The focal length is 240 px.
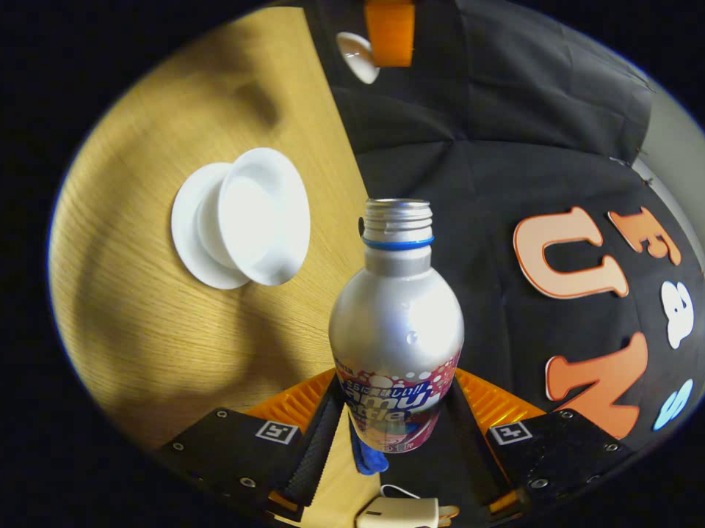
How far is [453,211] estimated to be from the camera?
506mm

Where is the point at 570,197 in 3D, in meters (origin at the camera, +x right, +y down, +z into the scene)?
(0.555, -0.210, 0.386)

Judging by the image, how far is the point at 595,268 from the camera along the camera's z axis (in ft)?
0.94

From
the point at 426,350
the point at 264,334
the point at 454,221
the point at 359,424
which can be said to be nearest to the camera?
the point at 426,350

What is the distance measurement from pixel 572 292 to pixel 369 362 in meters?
0.46

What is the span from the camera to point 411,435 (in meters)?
0.10

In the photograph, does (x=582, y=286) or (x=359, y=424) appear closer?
(x=359, y=424)

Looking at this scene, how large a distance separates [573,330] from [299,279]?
1.519 ft

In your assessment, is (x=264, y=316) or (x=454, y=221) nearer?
(x=264, y=316)

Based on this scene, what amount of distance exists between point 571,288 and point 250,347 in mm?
515

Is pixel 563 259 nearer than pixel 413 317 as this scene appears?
No

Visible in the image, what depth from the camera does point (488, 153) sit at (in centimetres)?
51.5

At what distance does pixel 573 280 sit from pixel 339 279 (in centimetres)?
44.5

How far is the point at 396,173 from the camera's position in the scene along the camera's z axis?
633 mm

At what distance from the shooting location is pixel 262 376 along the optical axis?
0.492ft

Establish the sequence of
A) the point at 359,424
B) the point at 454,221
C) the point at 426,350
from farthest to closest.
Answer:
the point at 454,221, the point at 359,424, the point at 426,350

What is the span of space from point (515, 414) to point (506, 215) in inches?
20.29

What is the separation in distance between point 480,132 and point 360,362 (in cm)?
74.2

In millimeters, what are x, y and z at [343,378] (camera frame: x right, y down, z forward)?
(-6, 60, 96)

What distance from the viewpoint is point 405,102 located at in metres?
0.49

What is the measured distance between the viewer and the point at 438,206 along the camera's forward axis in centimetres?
53.3

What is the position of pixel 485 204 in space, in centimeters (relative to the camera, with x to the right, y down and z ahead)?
(31.2, -16.8, 48.1)

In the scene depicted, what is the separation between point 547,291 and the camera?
324 millimetres
